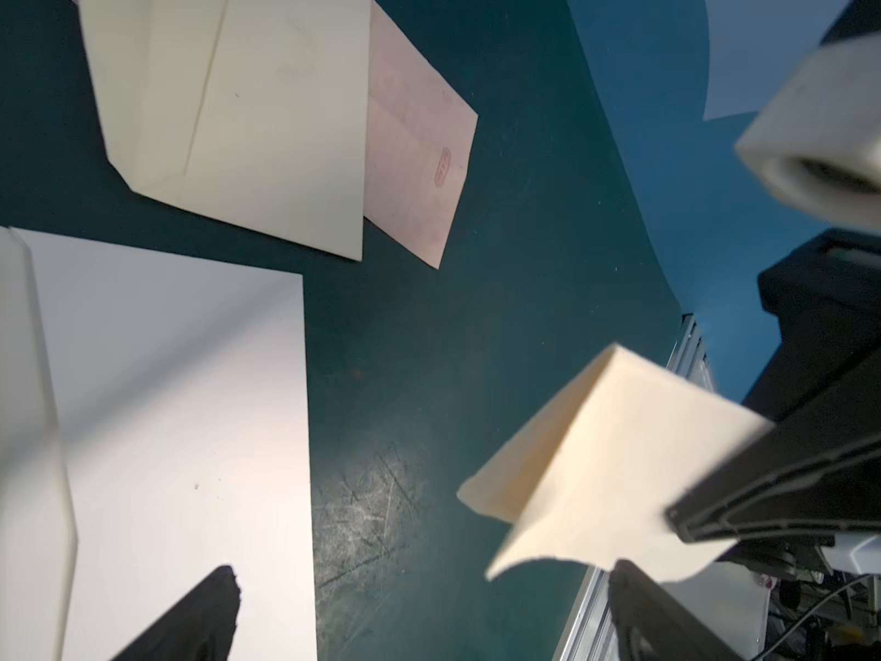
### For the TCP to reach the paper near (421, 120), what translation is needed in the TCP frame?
left by 0.1 inches / up by 4.3 inches / forward by 9.5 inches

